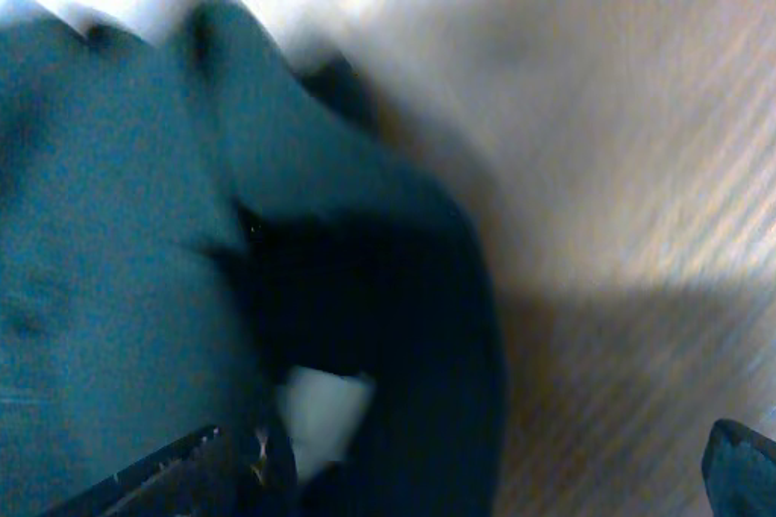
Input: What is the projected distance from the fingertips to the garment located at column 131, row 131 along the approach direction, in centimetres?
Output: Roughly 5 centimetres.
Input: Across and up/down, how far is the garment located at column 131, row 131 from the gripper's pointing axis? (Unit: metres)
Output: You'd move 0.08 metres to the left and 0.05 metres up.
